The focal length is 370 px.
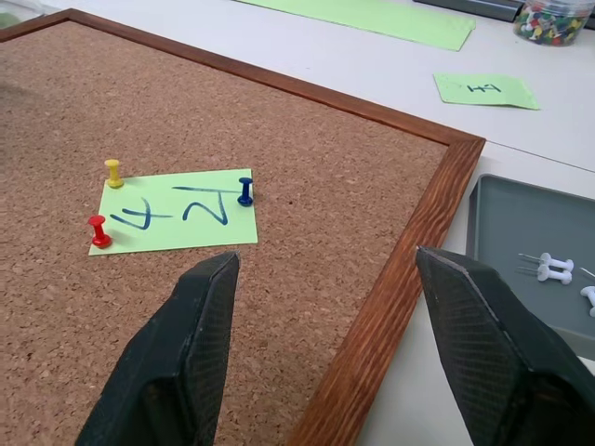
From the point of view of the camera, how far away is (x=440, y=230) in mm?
173

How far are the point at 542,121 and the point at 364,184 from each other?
17.7 cm

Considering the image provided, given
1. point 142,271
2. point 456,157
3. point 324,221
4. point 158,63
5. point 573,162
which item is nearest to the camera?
point 142,271

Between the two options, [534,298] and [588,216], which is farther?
[588,216]

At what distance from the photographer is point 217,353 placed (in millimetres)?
80

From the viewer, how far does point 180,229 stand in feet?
0.561

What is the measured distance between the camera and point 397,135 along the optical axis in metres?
0.229

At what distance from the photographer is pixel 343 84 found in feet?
0.968

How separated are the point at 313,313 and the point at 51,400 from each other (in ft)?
0.309

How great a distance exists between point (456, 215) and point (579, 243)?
0.061 m

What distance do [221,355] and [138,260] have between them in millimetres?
90

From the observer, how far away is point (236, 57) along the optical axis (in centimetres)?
31.9

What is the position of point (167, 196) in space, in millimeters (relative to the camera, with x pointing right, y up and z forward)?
(-63, 13, 185)

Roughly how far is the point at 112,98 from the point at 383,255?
8.13 inches

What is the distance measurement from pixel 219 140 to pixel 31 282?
4.72 inches

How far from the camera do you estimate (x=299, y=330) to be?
0.140 meters

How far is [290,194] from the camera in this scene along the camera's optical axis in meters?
0.189

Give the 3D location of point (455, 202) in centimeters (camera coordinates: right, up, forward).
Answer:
(8.3, 1.1, 18.6)

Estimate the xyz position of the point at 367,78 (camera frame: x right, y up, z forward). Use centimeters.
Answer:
(6.2, 12.0, 30.4)

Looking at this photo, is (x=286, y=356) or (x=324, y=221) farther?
(x=324, y=221)

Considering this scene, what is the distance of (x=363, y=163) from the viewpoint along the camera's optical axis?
0.682 ft

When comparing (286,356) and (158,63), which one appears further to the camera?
(158,63)

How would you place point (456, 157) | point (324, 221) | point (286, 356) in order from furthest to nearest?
point (456, 157), point (324, 221), point (286, 356)
